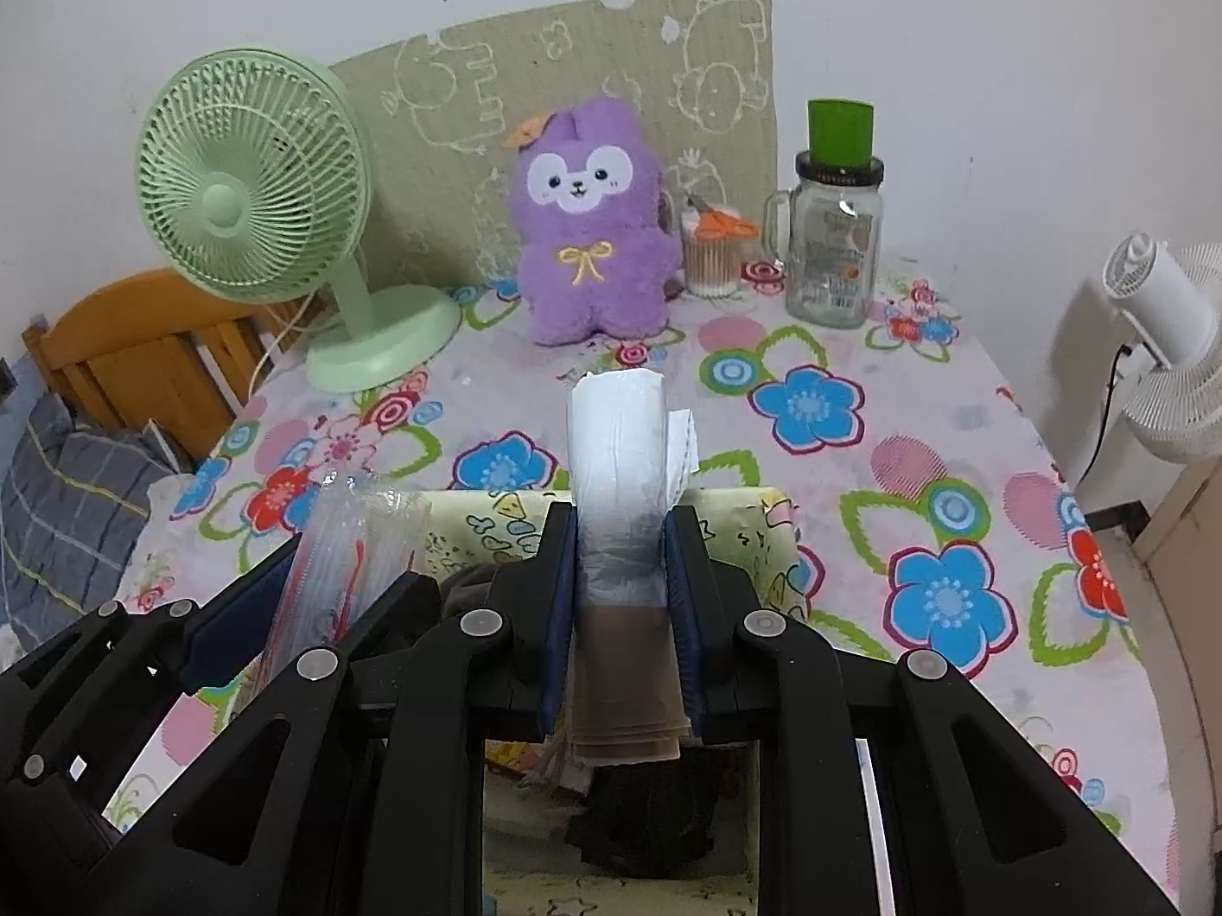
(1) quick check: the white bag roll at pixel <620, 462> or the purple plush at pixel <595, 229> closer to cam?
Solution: white bag roll
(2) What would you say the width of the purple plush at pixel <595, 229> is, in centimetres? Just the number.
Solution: 12.8
